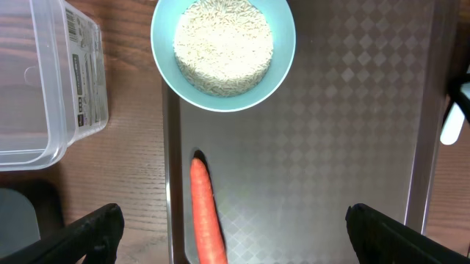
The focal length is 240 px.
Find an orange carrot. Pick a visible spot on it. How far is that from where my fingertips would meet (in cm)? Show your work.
Where the fingertips would meet: pixel (234, 216), depth ≈ 9.5 cm
Orange carrot: pixel (209, 242), depth ≈ 25.0 cm
Forward = object depth − fingertip depth = 25.0 − 9.5 = 15.5 cm
Right of the fingertips ≈ -2.8 cm
Down from the fingertips ≈ 8.2 cm
Distance = √(forward² + right² + down²) = √(15.5² + (-2.8)² + 8.2²) = 17.8 cm
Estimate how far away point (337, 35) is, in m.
0.25
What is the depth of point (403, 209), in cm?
28.8
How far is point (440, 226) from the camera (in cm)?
29.8
